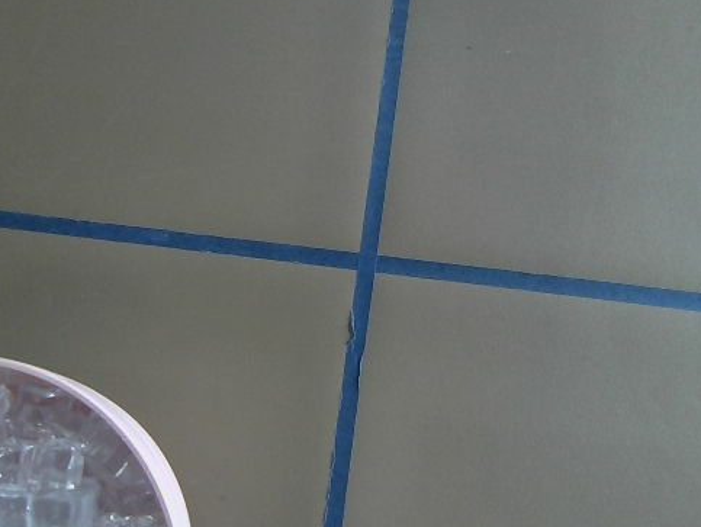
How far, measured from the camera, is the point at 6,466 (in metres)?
0.332

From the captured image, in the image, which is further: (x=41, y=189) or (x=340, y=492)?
(x=41, y=189)

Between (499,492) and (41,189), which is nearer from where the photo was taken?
(499,492)

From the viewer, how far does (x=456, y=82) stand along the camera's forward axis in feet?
1.286

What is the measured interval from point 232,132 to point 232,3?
3.17 inches

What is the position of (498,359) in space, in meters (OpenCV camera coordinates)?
(0.083, 0.054, 0.375)

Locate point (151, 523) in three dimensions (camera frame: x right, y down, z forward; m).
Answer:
(-0.094, 0.123, 0.321)

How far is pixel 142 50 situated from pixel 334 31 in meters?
0.117

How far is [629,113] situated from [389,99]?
5.44 inches

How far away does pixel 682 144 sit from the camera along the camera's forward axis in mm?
380

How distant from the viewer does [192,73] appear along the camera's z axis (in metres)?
0.404

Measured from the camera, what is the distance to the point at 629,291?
0.374 metres

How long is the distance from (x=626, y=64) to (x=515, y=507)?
0.850ft

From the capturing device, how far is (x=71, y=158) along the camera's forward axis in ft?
1.324

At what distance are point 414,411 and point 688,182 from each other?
0.665 ft

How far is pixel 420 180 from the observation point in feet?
1.273

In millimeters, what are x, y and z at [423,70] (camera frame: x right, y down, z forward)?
(43, -114, 394)

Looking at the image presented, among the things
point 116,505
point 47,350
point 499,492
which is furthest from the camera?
point 47,350

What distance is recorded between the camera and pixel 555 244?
0.379 m

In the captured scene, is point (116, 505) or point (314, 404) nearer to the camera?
point (116, 505)

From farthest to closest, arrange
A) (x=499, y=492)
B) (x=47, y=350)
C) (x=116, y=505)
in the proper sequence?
(x=47, y=350)
(x=499, y=492)
(x=116, y=505)

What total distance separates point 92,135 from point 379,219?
0.180m

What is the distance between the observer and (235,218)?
393 mm
